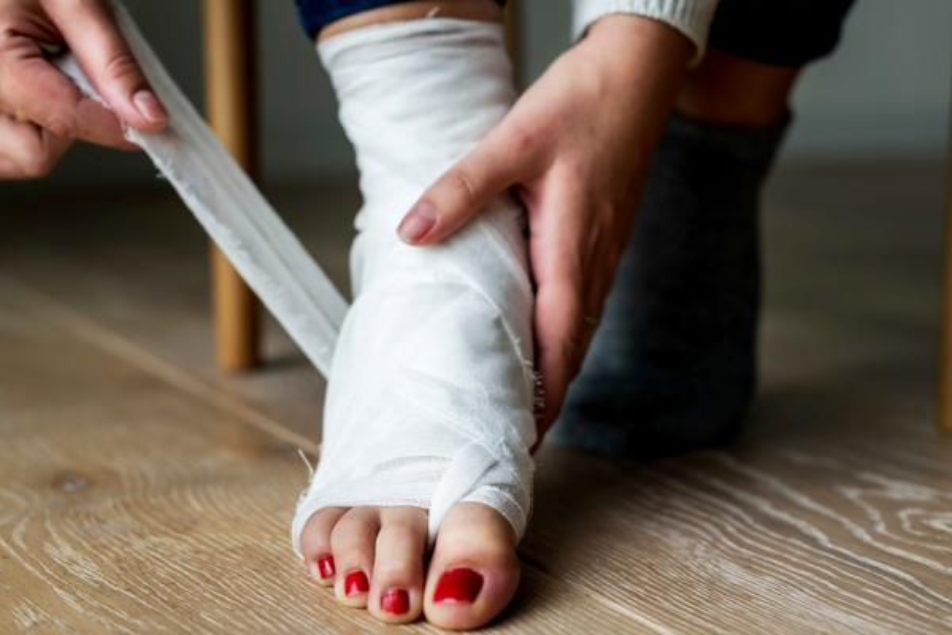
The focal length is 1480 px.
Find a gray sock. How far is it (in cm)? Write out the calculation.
Location: (681, 302)
Edges: (633, 454), (729, 127)
Span in the image = √((729 − 633)² + (454 − 127)²) = 341 px
Physical span ≈ 17.0 cm
Distance = focal length × physical span ÷ span in the image = 1480 × 17.0 ÷ 341 = 73.8 cm
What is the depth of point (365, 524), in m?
0.549
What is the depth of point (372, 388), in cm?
58.8
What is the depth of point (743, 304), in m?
0.755
